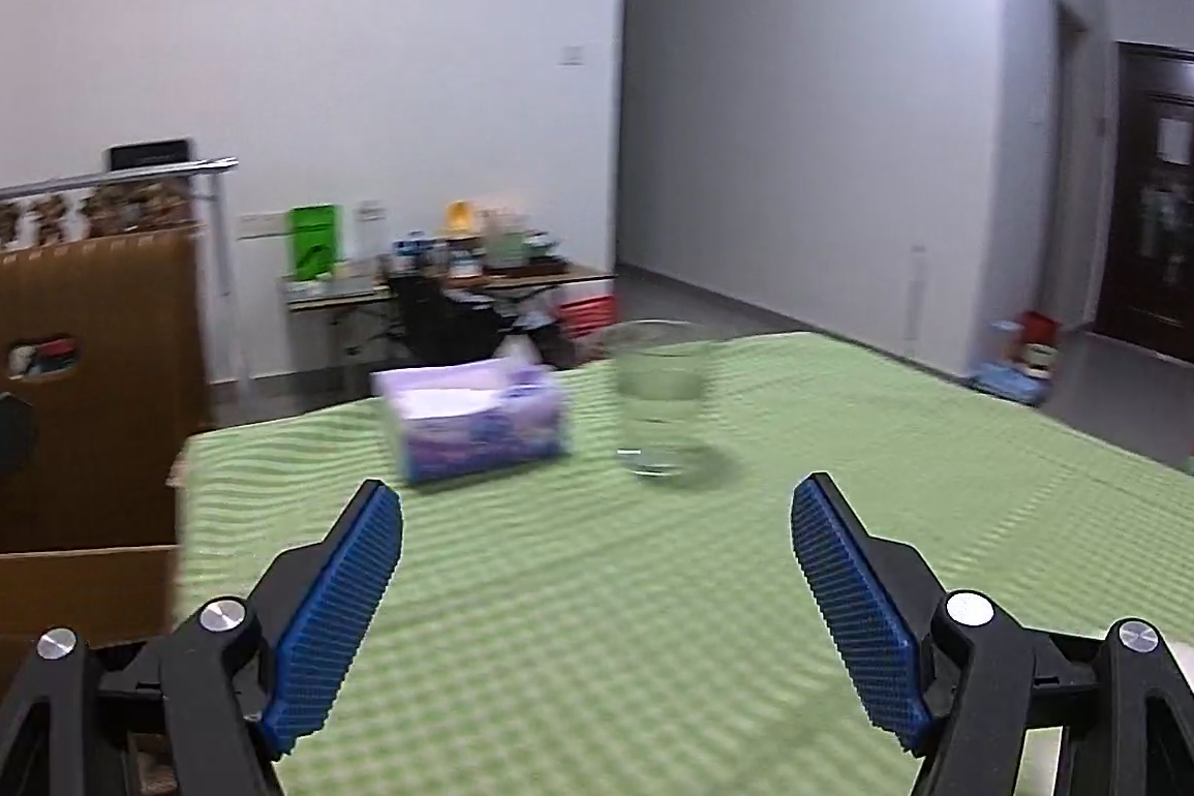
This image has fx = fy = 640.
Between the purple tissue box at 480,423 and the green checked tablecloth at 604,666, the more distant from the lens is the purple tissue box.
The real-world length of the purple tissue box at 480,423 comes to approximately 141 millimetres.
